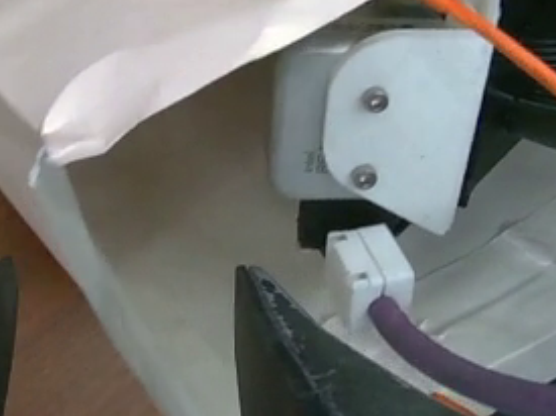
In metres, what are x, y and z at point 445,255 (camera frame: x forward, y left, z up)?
(0.282, -0.056, -0.016)

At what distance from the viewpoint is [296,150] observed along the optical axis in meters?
0.18

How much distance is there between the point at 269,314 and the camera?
0.388 feet

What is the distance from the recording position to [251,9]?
0.13m

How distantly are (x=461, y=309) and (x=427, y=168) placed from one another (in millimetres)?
98

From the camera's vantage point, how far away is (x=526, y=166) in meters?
0.29

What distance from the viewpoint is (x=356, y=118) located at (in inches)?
6.92

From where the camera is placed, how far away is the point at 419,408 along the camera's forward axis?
8.9 centimetres

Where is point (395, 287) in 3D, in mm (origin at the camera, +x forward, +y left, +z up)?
(179, -25, -17)

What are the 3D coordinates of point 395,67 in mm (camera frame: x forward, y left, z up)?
(171, -24, 30)

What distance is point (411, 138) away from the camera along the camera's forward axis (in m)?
0.18

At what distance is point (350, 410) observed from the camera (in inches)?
3.42

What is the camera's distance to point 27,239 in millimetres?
385
